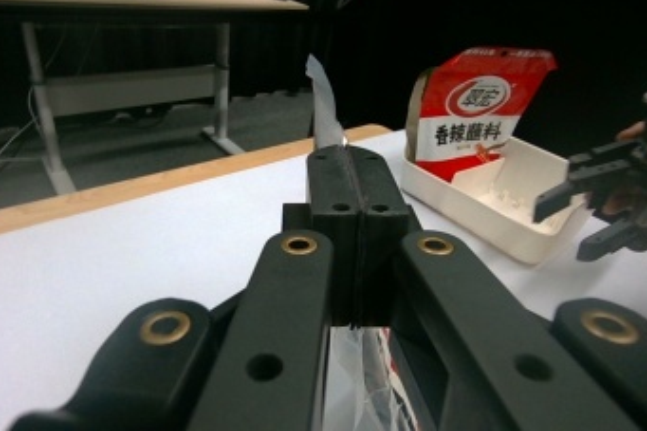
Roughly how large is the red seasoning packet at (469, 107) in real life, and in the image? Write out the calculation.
True size ≈ 17.5 cm
Opposite edges: (429, 172), (507, 48)
Size in the image = √((507 - 429)² + (172 - 48)²) = 146 px
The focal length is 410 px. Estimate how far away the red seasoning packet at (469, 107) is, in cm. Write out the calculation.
Depth = focal length · true size / size in the image = 410 · 17.5 / 146 = 49.1 cm
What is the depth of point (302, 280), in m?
0.07
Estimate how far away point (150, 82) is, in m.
1.78
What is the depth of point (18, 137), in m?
1.78
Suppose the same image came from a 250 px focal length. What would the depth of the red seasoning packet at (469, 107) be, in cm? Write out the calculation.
Depth = focal length · true size / size in the image = 250 · 17.5 / 146 = 30.0 cm
